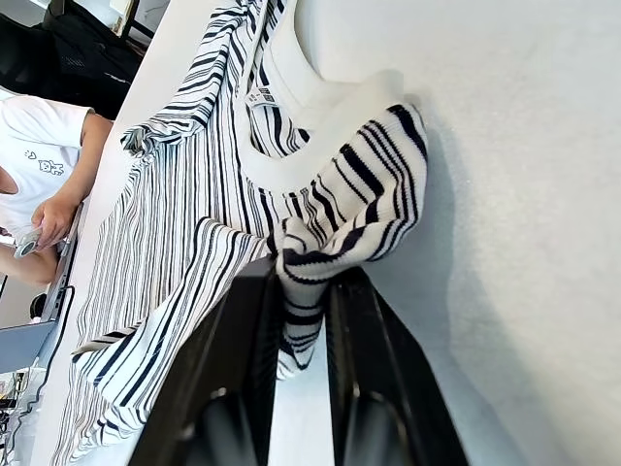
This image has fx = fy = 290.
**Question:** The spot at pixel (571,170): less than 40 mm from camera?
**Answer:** no

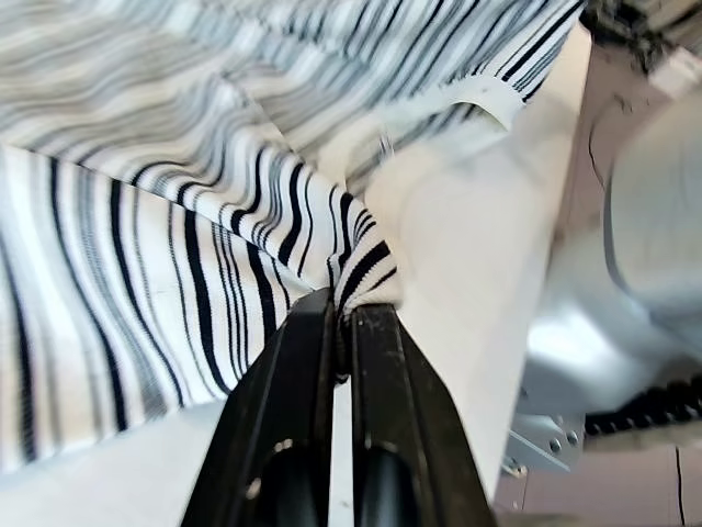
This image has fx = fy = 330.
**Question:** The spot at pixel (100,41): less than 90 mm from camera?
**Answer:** no

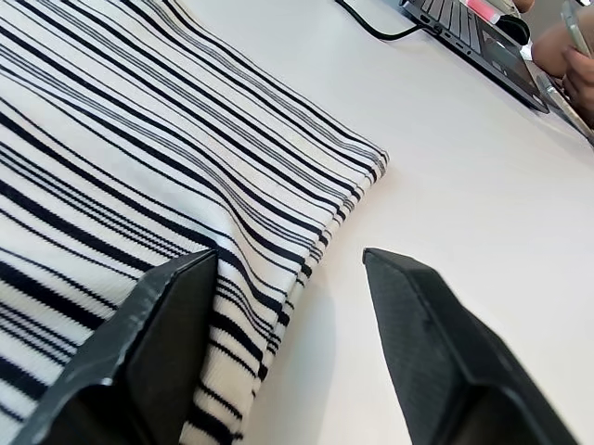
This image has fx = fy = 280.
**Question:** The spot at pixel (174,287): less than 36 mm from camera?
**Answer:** no

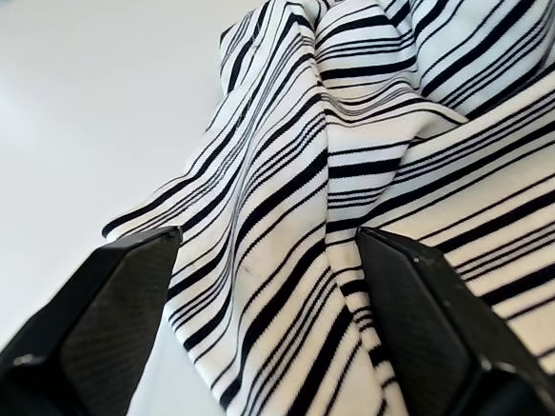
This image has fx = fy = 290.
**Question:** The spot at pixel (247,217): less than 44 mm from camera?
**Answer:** no

